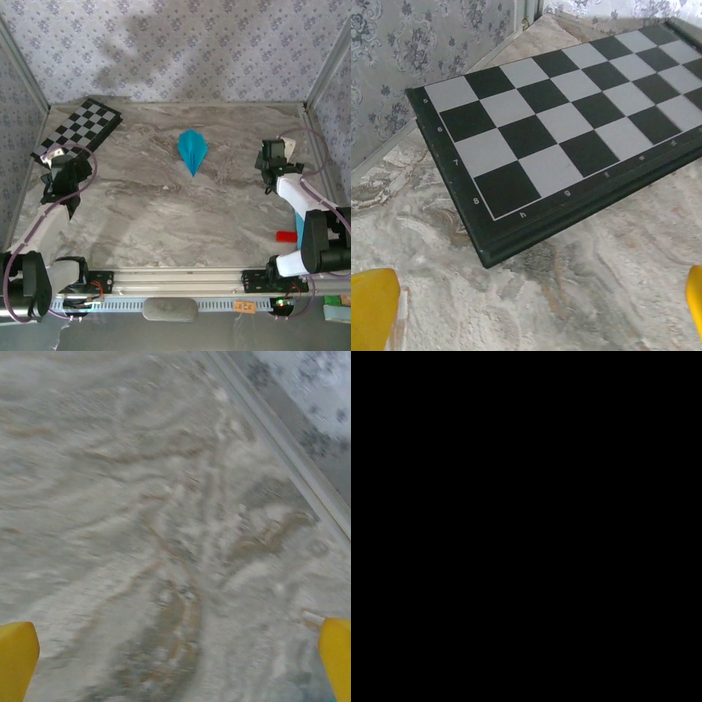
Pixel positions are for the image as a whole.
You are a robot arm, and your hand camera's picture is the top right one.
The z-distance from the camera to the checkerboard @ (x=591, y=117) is 274 mm.
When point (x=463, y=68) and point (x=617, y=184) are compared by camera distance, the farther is point (x=463, y=68).
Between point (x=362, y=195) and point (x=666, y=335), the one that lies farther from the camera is point (x=362, y=195).
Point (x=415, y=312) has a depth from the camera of 212 mm.
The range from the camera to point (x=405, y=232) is 245 mm.
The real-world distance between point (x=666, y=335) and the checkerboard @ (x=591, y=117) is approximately 192 mm.
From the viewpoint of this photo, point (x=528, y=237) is 237 mm away.
